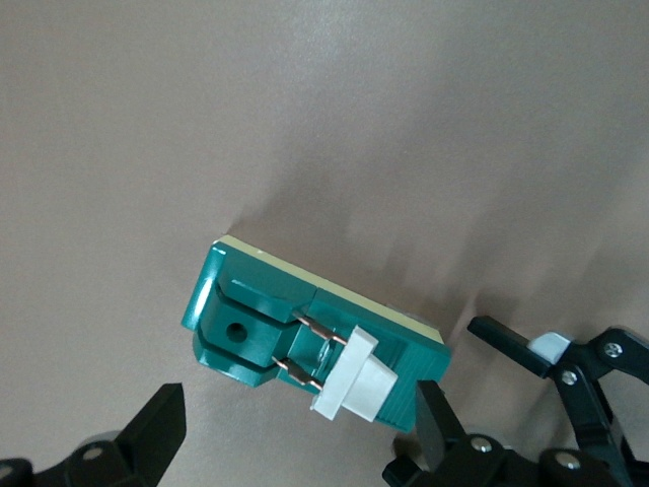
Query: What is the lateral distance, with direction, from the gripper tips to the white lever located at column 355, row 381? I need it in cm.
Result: right by 2.2 centimetres
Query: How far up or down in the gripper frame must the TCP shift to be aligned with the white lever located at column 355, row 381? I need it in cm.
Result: up by 0.6 centimetres
